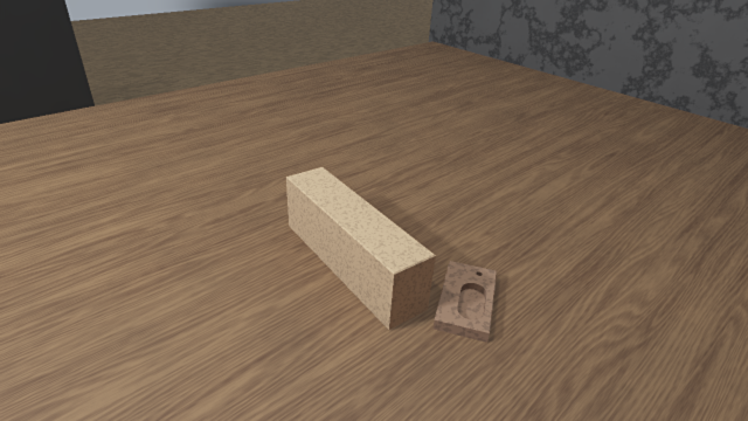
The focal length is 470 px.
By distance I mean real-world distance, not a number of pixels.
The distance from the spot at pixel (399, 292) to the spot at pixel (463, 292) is 66 millimetres.
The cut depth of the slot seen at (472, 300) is 6 millimetres.
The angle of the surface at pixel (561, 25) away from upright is 0 degrees.
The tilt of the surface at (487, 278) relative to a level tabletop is 1 degree.
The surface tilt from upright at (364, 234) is 90 degrees.
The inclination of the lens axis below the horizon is 33 degrees.
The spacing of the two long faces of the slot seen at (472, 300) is 18 millimetres.
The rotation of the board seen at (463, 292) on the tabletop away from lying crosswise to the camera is 74 degrees.
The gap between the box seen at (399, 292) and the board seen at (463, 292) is 7 millimetres.
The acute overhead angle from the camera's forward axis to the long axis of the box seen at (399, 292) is 38 degrees.
